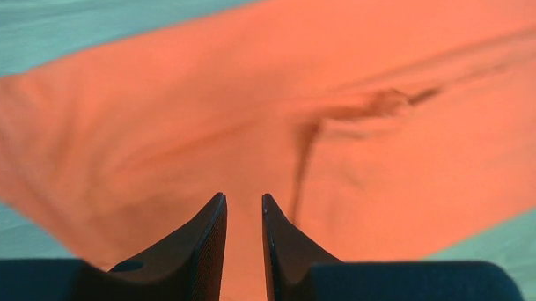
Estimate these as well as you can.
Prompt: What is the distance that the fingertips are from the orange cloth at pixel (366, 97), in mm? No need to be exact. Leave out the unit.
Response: 125

